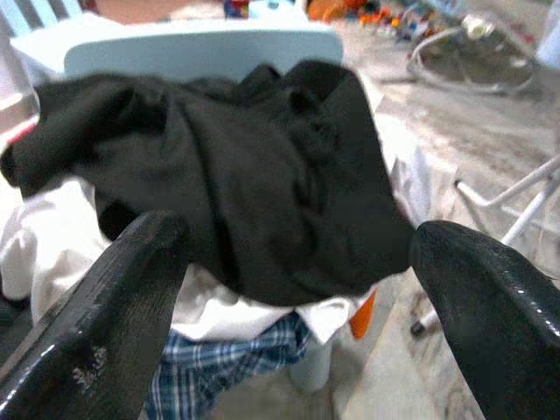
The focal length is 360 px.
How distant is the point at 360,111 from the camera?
1.181 feet

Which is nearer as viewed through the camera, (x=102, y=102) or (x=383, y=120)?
(x=102, y=102)

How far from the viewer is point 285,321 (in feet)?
0.899

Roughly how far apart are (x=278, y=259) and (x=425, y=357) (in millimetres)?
815

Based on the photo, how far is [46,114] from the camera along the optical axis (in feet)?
1.098

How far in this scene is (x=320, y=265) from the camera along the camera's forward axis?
10.38 inches

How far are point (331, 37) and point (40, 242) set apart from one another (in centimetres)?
45.0

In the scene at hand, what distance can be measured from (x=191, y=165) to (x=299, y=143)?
0.125 metres

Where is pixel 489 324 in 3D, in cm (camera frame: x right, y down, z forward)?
(4.0, 2.2, 7.1)

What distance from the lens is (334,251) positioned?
0.264 meters

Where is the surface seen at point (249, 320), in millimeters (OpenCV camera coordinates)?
(-26, 80, 261)

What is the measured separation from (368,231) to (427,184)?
148 millimetres

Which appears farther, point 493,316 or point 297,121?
point 297,121

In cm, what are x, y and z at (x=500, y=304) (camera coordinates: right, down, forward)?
(4.0, 1.8, 6.7)

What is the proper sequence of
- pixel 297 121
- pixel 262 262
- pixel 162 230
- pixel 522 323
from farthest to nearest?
pixel 297 121, pixel 262 262, pixel 162 230, pixel 522 323

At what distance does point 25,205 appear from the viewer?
25.5 cm

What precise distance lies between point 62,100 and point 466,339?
0.378 meters

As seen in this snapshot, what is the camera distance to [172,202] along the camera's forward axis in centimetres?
23.4

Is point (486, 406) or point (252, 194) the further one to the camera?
point (252, 194)

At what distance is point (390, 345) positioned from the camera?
2.992ft

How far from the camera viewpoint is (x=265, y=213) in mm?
251

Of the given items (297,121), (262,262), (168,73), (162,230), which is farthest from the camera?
(168,73)

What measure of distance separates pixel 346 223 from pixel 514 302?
215mm
